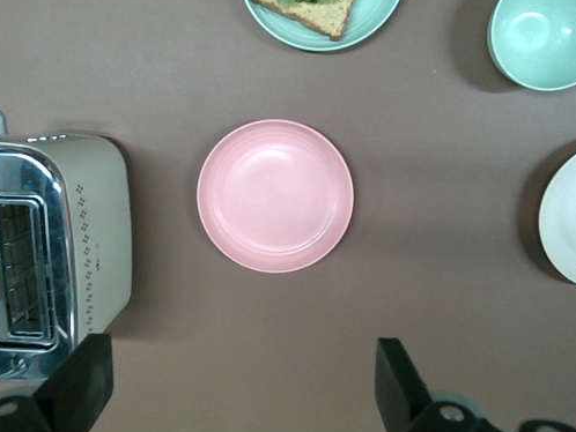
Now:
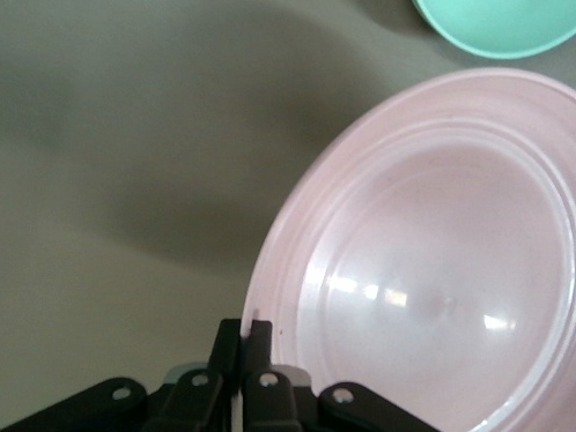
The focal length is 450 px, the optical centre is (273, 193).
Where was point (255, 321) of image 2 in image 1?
on the gripper
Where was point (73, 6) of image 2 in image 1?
[331, 136]
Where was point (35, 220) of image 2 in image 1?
[328, 255]
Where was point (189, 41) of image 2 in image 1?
[391, 134]
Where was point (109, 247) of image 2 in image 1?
[371, 261]
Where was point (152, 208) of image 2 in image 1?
[391, 230]
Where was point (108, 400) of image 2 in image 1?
on the gripper
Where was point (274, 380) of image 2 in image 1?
on the gripper
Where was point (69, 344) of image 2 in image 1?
[359, 331]
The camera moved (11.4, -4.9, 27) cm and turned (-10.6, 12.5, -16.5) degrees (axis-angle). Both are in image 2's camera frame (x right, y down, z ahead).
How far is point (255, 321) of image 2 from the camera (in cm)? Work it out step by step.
Match in image 1: it moves with the camera, so can't triangulate
Depth by eye ≈ 15.6 cm
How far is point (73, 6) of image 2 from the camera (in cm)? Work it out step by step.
Match in image 1: (331, 136)
Lens distortion: small
Without the rotation = (331, 136) rotated by (10.6, -12.5, 16.5) degrees = (260, 56)
Shift in x = 260 - 73 = 187 px
Pixels from centre = 260 - 273 = -13 px
Depth = (focal length × move right - pixels from centre × move ahead) / shift = (450 × 11.4 - (-13) × 27) / 187 = (5130 - (-351)) / 187 = 5481 / 187 = 29.3 cm
